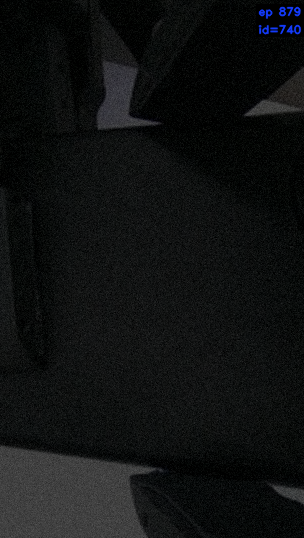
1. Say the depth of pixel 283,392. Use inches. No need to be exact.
3 inches
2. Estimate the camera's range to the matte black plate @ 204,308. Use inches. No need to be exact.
3 inches
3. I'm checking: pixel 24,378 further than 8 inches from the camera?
no
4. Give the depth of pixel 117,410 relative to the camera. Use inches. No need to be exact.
3 inches
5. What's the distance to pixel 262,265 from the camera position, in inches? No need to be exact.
3 inches
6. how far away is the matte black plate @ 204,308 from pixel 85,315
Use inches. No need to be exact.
1 inch
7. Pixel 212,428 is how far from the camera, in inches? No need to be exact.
3 inches
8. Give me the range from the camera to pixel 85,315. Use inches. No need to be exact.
4 inches
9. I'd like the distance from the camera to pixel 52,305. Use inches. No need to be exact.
4 inches
